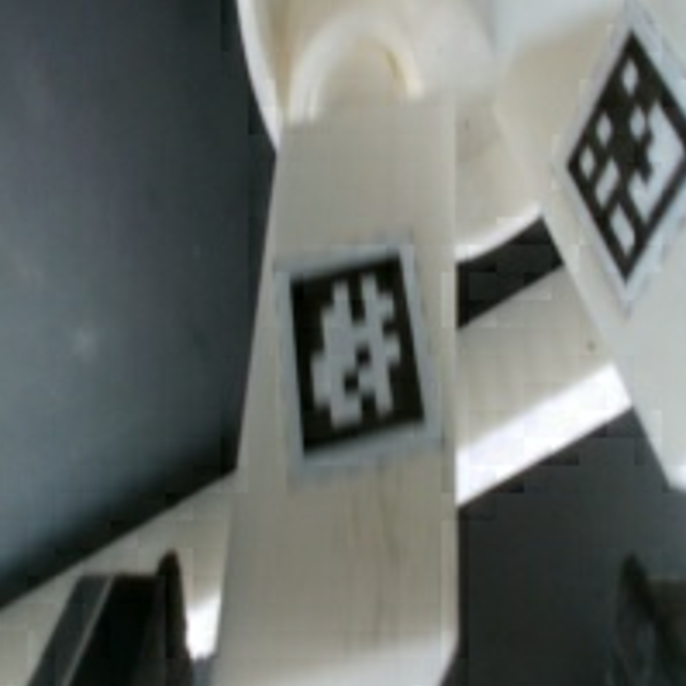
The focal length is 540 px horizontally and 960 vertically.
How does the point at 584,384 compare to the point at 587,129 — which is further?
the point at 584,384

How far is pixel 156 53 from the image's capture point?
0.149 metres

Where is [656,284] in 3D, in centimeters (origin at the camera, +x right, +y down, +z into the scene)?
(5.9, -0.6, 10.0)

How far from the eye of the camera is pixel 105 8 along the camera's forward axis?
0.142 meters

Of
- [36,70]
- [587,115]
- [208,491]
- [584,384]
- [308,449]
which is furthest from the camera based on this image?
[208,491]

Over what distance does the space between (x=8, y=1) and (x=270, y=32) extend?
0.222 feet

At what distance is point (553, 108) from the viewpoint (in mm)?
118

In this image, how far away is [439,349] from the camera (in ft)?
0.305

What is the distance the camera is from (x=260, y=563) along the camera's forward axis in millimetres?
84

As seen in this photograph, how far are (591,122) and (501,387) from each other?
0.093m

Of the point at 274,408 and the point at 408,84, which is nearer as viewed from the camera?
the point at 274,408

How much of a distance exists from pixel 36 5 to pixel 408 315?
10.9cm

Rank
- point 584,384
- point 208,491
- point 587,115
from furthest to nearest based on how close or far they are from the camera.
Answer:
point 208,491, point 584,384, point 587,115

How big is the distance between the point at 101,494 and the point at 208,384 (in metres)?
0.056

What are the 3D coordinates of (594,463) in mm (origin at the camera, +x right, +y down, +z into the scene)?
(126, 34, 270)

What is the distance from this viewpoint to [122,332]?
0.190m

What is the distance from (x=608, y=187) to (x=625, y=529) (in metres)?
0.235

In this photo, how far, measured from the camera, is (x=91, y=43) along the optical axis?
145 millimetres

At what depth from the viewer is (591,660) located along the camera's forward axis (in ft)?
1.231

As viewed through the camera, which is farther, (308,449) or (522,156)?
(522,156)

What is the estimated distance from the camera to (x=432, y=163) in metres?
0.104

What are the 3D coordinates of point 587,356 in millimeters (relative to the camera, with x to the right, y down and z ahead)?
(86, 3, 188)

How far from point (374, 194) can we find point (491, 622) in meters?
0.263
